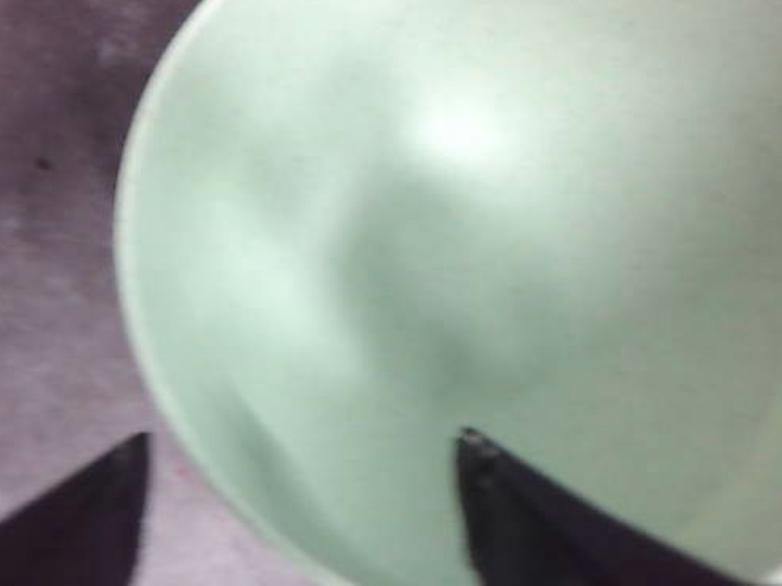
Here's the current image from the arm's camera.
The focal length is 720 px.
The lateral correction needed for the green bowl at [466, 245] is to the right.
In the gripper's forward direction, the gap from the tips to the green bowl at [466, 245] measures 10 cm.
